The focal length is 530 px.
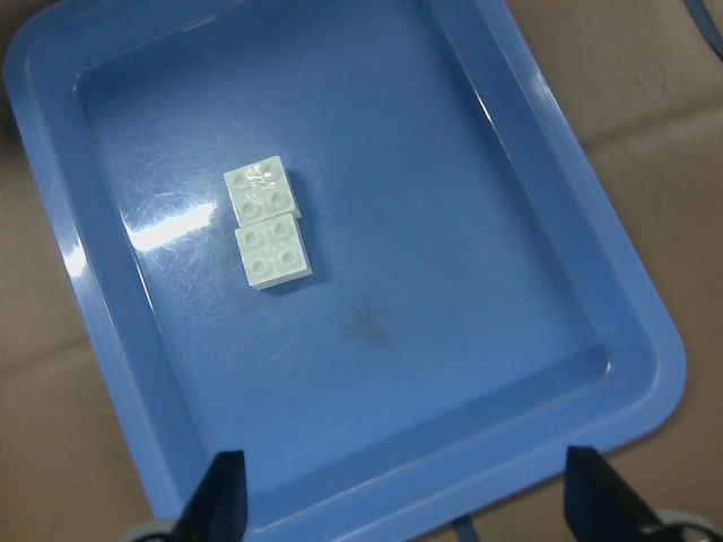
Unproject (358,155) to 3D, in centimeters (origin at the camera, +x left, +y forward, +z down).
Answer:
(0.3, 30.1, -6.6)

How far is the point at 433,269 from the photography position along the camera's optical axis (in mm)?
289

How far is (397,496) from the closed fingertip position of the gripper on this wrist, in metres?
0.111

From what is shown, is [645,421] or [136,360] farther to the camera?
[136,360]

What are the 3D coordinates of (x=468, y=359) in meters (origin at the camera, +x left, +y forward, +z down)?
(-0.056, 0.281, 0.047)

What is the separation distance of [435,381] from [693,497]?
0.466 feet

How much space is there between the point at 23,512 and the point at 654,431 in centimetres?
33.9

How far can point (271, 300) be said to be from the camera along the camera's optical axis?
0.956 feet

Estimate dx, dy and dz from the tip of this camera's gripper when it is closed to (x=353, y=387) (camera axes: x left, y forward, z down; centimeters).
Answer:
(1.8, 12.2, 0.5)

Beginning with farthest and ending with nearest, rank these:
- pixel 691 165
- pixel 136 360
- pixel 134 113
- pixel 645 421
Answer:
pixel 134 113
pixel 691 165
pixel 136 360
pixel 645 421

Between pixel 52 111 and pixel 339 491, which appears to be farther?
pixel 52 111

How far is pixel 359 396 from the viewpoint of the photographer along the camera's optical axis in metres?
0.281

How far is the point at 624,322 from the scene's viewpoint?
0.263 meters

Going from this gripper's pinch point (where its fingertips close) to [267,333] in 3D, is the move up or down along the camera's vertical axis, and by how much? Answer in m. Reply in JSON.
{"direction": "up", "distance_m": 0.023}

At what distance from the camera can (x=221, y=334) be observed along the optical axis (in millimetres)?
290

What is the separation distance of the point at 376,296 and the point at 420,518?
11.2 cm

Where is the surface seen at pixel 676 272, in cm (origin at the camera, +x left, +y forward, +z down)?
(-16.8, 28.3, 0.1)

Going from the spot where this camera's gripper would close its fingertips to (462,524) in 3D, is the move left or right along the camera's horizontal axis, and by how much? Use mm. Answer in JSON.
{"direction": "right", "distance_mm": 39}

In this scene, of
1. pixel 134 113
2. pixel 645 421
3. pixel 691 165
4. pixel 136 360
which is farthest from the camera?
pixel 134 113

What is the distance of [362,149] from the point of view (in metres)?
0.302

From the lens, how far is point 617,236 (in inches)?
10.03

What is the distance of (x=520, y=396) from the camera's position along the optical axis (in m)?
0.277

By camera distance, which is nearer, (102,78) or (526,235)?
(526,235)

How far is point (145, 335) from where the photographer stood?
0.932ft

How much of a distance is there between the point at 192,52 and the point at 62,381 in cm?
20.6

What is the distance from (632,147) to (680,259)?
67mm
